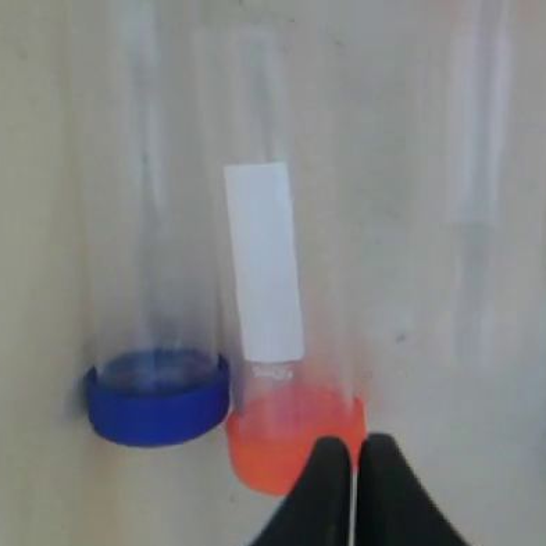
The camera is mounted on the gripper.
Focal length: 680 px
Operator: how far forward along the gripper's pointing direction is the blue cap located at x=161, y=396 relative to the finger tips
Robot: 44mm.
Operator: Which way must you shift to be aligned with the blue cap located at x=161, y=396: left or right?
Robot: Left.
